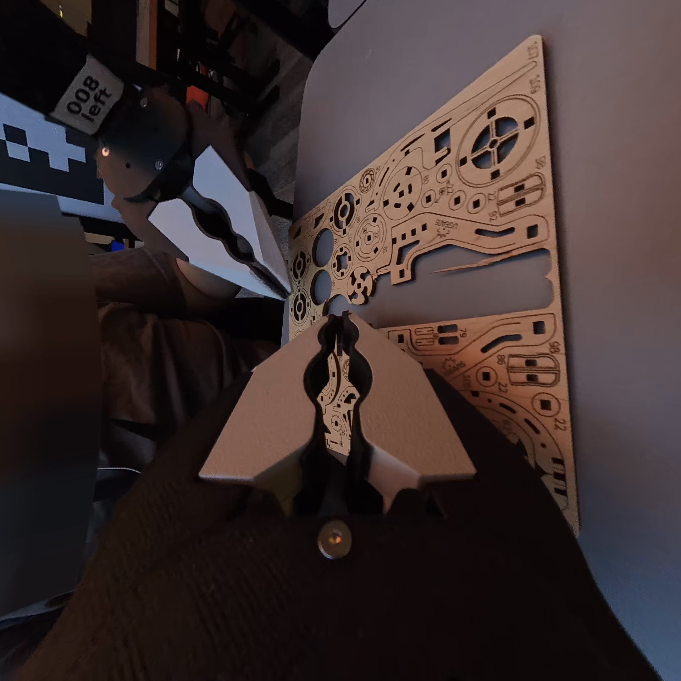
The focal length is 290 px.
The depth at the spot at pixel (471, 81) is 4.7 inches.
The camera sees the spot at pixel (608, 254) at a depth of 3.3 inches.
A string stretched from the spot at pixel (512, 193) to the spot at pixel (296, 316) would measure 6.3 inches.
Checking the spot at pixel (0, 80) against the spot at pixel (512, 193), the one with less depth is the spot at pixel (512, 193).
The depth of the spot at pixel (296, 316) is 8.9 inches.
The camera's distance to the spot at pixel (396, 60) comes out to 5.9 inches.
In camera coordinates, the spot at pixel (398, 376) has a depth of 3.6 inches.
